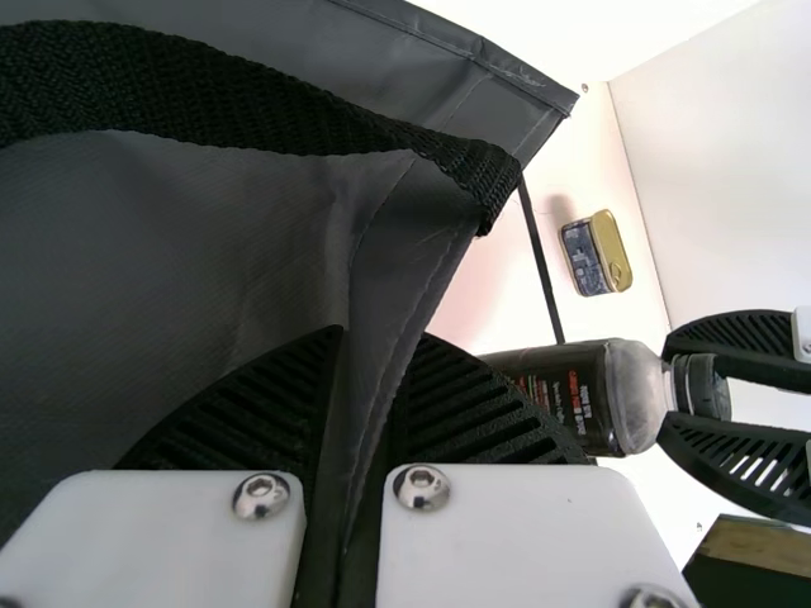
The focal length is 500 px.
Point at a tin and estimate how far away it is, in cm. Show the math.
Location: (597, 253)
Edge pixels: (584, 220), (608, 293)
Apparent span = sqrt((608 - 584)^2 + (293 - 220)^2) = 77 px
Actual span: about 8.7 cm
Distance from the camera = focal length * actual span / apparent span = 500 * 8.7 / 77 = 56.5 cm
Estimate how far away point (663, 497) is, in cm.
64.5
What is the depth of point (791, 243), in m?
0.612
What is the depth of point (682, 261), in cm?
71.0
